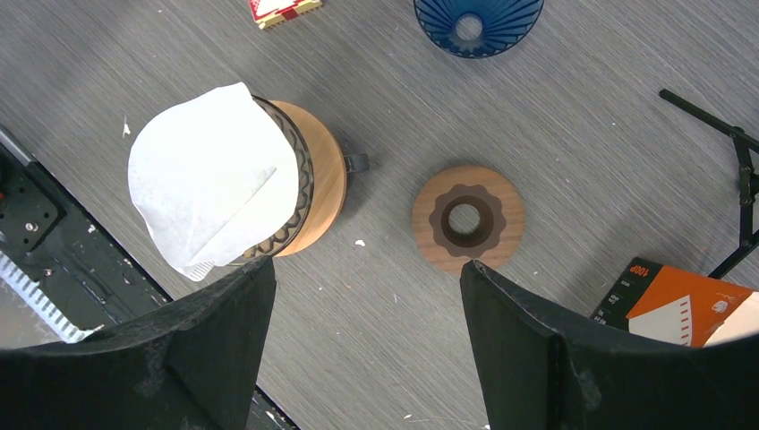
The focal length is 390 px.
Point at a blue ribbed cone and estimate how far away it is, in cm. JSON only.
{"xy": [501, 20], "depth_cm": 31.6}
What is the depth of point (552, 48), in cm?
35.2
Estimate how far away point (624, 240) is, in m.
0.357
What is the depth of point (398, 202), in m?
0.380
